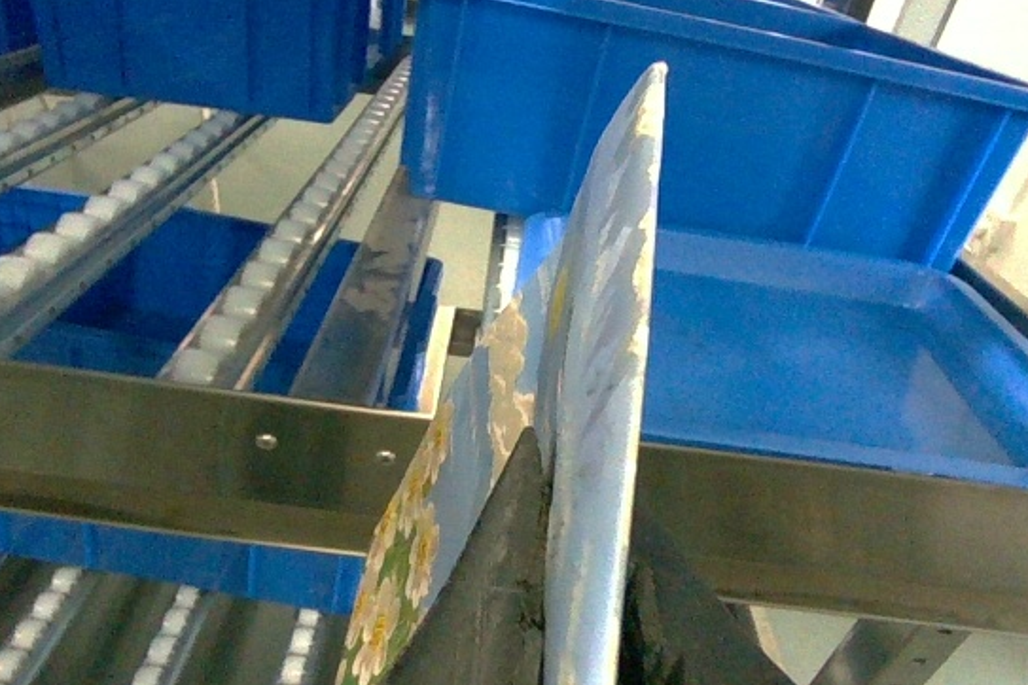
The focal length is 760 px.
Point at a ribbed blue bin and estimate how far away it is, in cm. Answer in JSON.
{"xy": [822, 131], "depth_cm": 49.2}
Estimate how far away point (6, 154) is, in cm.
64.5
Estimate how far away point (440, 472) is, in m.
0.158
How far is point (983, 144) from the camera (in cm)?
49.5
